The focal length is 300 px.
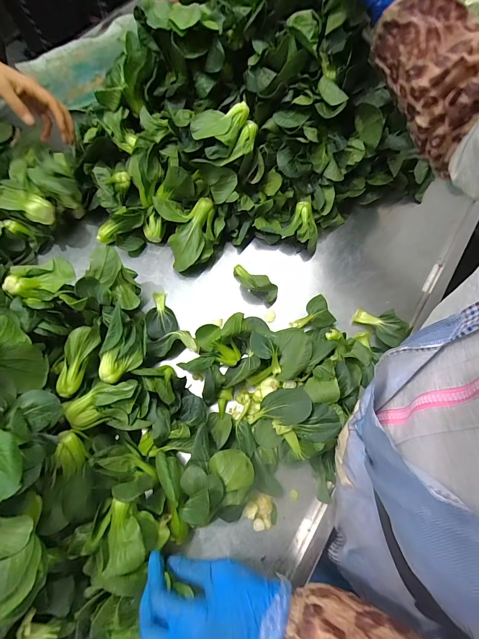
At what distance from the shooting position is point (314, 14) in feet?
1.55

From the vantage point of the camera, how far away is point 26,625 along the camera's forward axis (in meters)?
0.30

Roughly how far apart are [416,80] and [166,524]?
0.62 m

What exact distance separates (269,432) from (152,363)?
0.667 ft

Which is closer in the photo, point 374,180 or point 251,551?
point 251,551

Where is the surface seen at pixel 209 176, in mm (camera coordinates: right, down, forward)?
(-49, -235, 495)

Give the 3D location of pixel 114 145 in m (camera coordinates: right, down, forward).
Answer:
(-0.220, -0.306, 0.531)

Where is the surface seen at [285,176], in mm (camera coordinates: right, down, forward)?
(82, -254, 534)

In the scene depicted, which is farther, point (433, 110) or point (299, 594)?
point (433, 110)

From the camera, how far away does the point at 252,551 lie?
1.277 ft

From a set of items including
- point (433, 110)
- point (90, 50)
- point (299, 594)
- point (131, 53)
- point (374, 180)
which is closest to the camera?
point (299, 594)

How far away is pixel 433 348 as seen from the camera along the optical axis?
0.23 m

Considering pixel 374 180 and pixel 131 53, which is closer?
pixel 131 53

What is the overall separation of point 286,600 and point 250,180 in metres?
0.55

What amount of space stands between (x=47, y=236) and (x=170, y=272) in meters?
0.23

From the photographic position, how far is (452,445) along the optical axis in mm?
187

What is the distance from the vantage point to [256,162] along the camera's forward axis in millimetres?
529

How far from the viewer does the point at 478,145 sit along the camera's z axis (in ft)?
1.09

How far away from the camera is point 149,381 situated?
1.363 ft

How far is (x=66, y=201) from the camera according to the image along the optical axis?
530 millimetres

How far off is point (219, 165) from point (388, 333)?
38.1 centimetres

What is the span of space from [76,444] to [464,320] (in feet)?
1.40

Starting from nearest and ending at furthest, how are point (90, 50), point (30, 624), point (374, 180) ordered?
point (30, 624) → point (374, 180) → point (90, 50)
